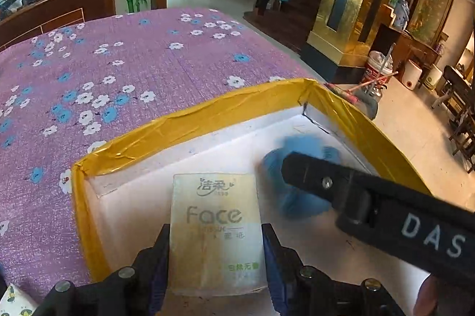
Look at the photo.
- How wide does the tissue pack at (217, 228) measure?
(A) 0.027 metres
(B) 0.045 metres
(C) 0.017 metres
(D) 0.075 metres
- B
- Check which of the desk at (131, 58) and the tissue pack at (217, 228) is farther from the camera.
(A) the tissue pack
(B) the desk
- B
